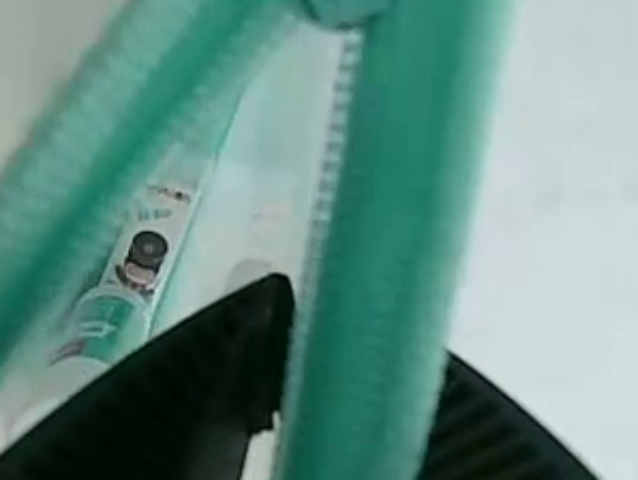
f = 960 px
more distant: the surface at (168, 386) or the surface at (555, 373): The surface at (555, 373)
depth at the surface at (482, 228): 324 millimeters
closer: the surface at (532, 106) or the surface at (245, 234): The surface at (245, 234)
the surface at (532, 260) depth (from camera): 335 millimeters
